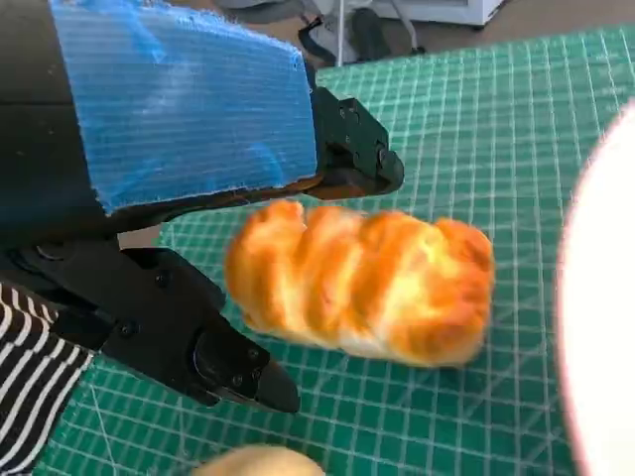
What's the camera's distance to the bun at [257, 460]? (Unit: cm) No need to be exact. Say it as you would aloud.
thirteen centimetres
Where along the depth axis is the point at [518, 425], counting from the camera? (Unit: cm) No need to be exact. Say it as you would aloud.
fourteen centimetres
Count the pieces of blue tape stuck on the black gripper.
There is one visible patch of blue tape on the gripper.
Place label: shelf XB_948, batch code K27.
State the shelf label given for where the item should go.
The item should go to shelf XB_948.
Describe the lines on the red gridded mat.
The gridded mat is green rather than red, and its lines are pale.
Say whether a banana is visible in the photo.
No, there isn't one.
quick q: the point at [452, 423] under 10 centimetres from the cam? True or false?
false
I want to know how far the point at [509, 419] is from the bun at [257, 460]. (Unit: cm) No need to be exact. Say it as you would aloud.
nine centimetres
